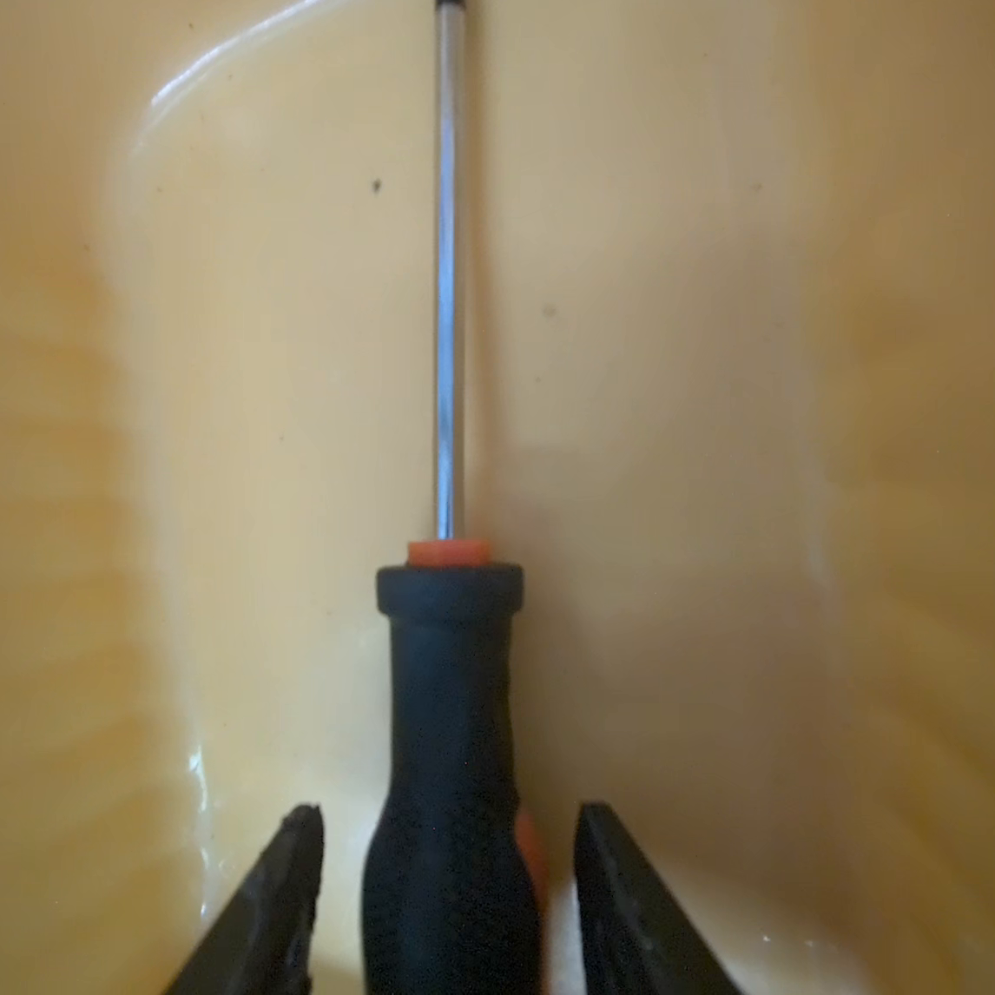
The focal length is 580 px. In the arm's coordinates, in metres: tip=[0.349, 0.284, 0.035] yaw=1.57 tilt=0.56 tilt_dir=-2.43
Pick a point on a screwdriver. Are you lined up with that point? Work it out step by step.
Screwdriver: at (451, 906)
Going straight down, the gripper lands at: (444, 828)
Error right in the picture ≈ 0.004 m
Error up in the picture ≈ -0.005 m
Picture right, in the arm's axes = (cos(yaw), sin(yaw)) = (cos(1.57), sin(1.57)) = (0.001, 1.000)
Picture up, in the arm's axes = (-sin(yaw), cos(yaw)) = (-1.000, 0.001)
Move = error right × picture right + error up × picture up = 0.004 × (0.001, 1.000) + (-0.005) × (-1.000, 0.001) = (0.005, 0.004) m
New position = tip + move = (0.349, 0.284) + (0.005, 0.004) = (0.354, 0.288) m
Distance to move = √(0.005² + 0.004²) = 0.006 m
Lined up (within 0.02 m)? 0.006 < 0.02, so yes
